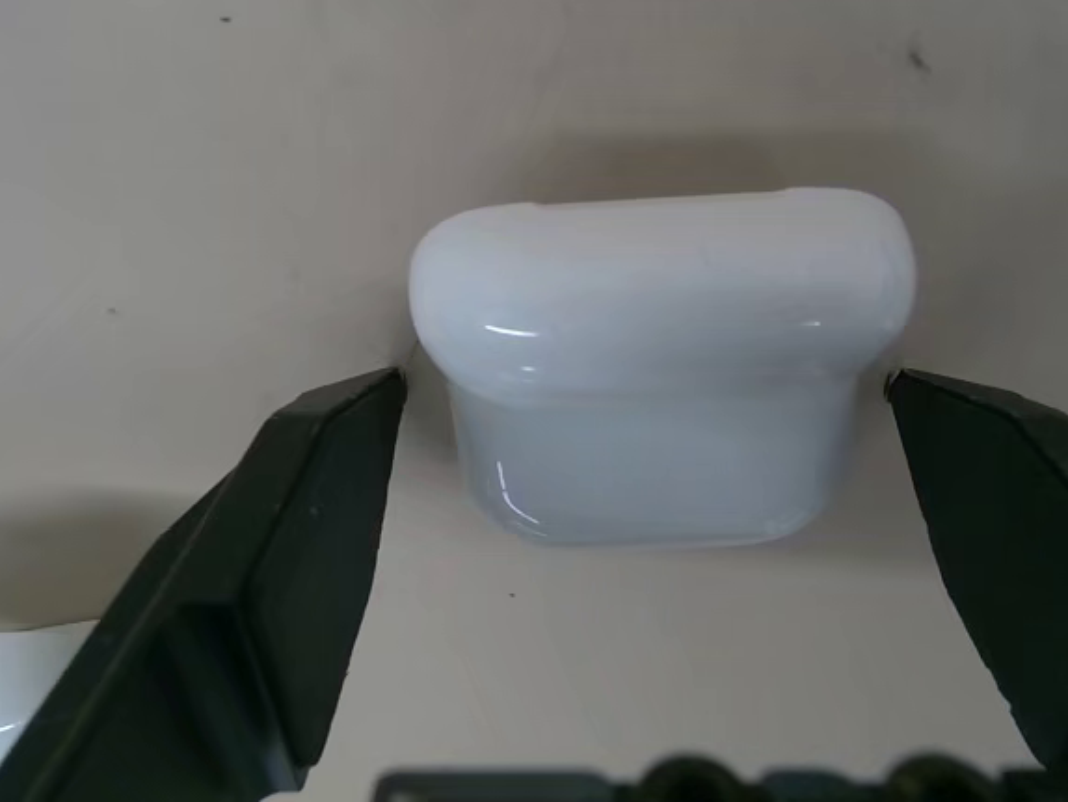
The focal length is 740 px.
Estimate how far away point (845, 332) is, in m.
0.07
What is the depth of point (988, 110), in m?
0.08
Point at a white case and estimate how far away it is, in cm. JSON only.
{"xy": [663, 363], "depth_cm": 7.1}
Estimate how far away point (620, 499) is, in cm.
8.9
